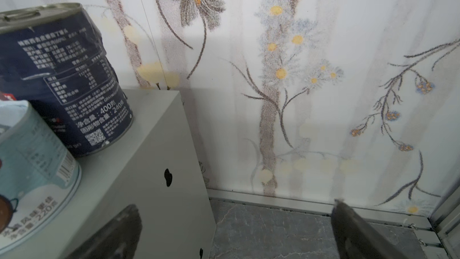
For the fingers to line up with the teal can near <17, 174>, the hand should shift 0.128 m left.
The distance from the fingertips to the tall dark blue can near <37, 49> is 0.156 m.
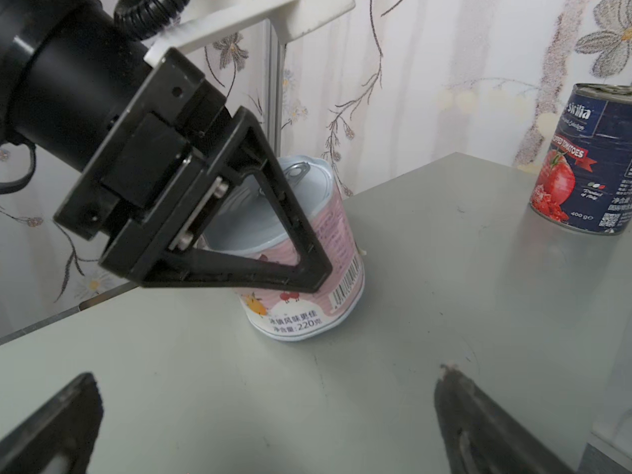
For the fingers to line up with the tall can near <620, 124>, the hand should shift 0.277 m right.
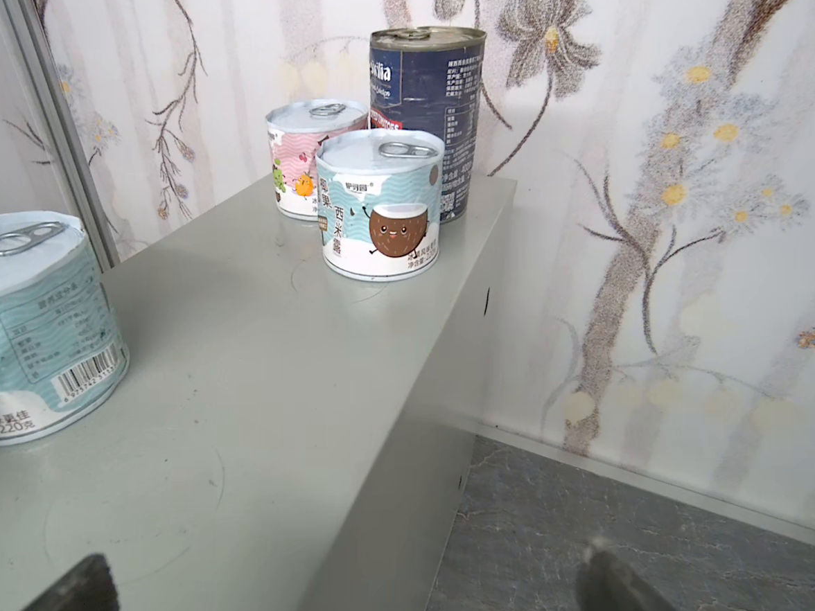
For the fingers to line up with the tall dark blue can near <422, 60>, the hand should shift 0.048 m right.
